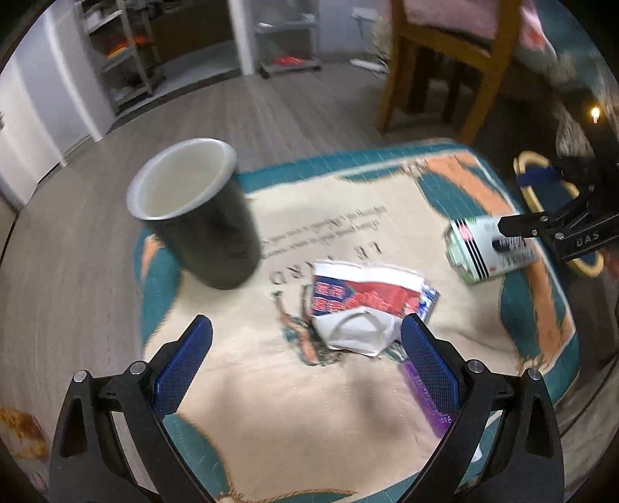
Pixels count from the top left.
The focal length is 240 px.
The depth at point column 294, row 447 is 14.3cm.
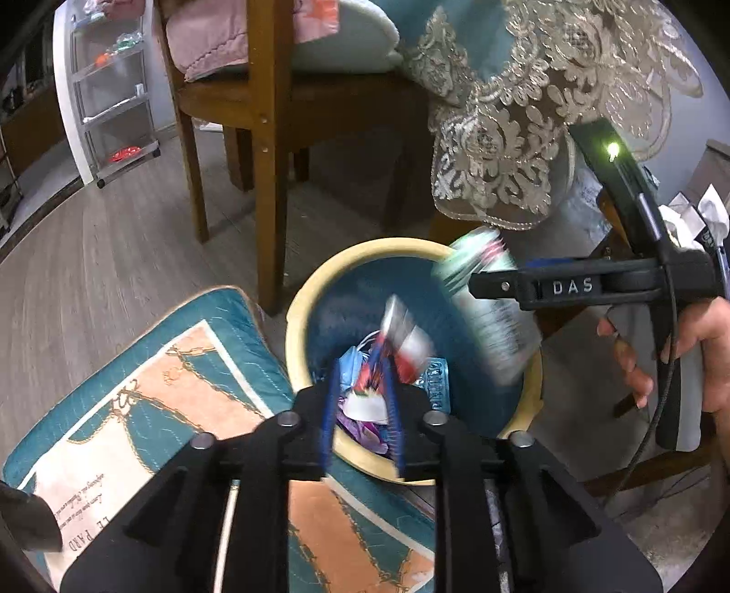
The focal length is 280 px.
The depth at point column 148, row 343 is 23.1cm.
